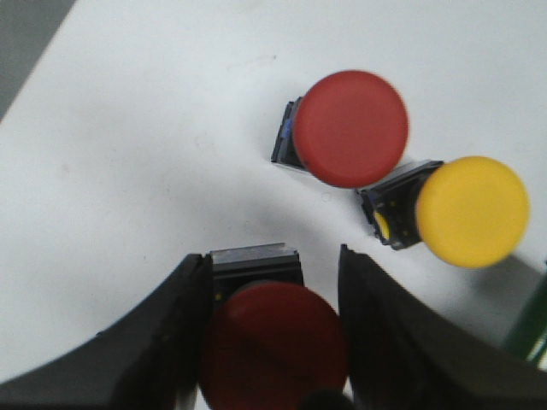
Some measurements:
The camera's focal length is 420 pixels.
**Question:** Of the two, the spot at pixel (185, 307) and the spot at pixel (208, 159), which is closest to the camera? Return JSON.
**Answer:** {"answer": "spot at pixel (185, 307)"}

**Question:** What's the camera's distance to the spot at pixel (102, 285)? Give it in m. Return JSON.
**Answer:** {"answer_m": 0.204}

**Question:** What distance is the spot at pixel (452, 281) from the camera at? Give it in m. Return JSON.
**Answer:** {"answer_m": 0.220}

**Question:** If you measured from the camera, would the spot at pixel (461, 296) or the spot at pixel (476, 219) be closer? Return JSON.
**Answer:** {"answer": "spot at pixel (476, 219)"}

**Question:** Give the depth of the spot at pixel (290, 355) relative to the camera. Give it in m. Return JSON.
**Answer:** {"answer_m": 0.105}

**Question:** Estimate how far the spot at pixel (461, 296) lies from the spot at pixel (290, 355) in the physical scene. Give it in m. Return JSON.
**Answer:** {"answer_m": 0.150}

